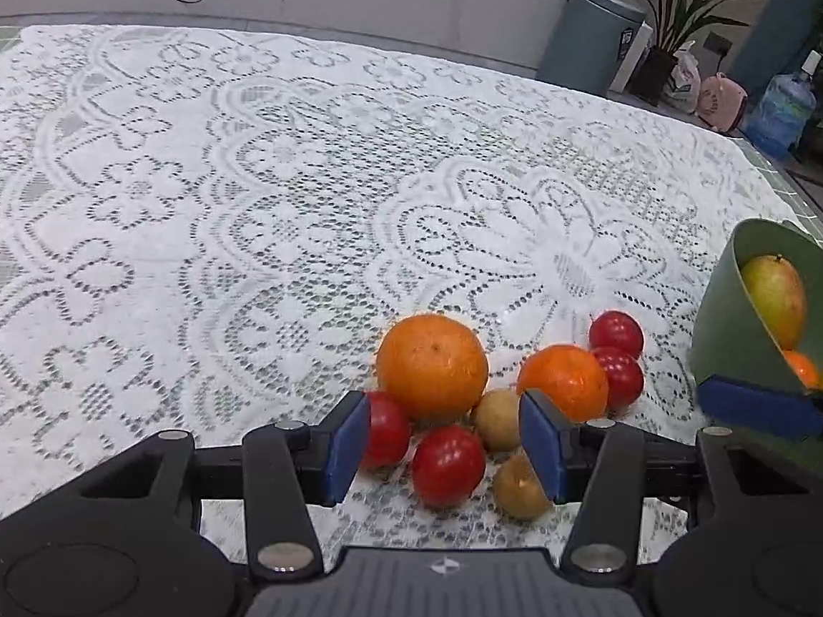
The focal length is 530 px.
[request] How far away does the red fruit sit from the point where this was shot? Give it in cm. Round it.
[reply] The red fruit sits about 20 cm away.
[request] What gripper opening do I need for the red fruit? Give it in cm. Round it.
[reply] I'd put it at 3 cm.
